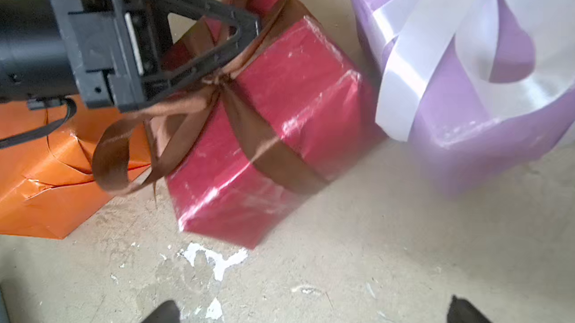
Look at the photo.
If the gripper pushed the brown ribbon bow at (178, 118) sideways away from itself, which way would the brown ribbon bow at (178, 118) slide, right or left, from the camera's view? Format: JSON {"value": "left"}
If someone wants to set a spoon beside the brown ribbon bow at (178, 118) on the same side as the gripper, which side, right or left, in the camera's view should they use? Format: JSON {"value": "right"}
